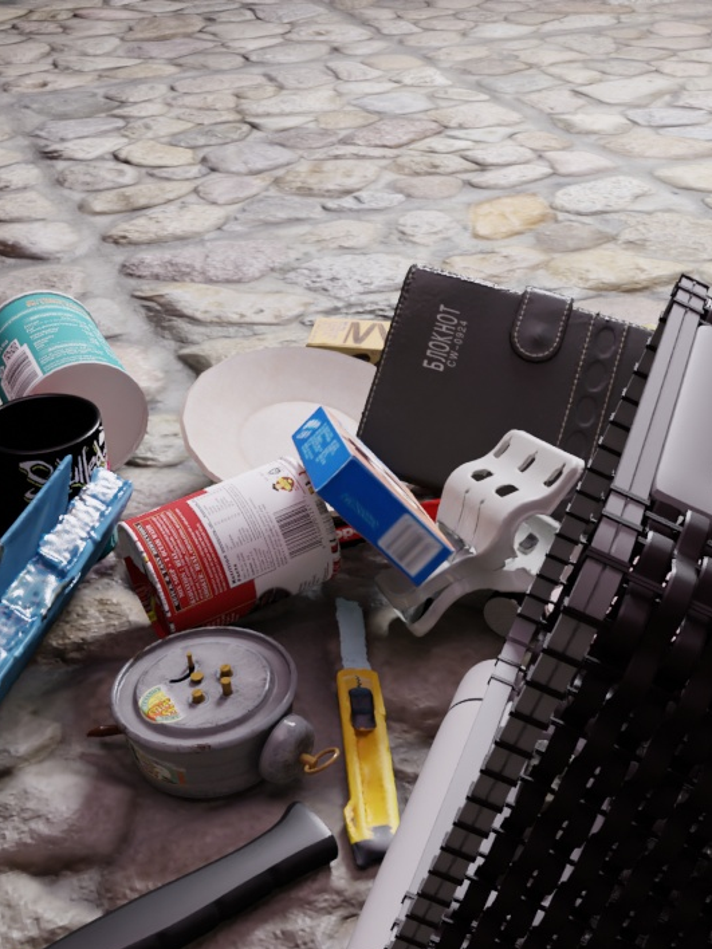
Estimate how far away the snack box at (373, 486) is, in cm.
77.2
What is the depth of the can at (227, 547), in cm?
78.0
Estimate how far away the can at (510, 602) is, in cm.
80.0
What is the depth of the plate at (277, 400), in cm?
91.9
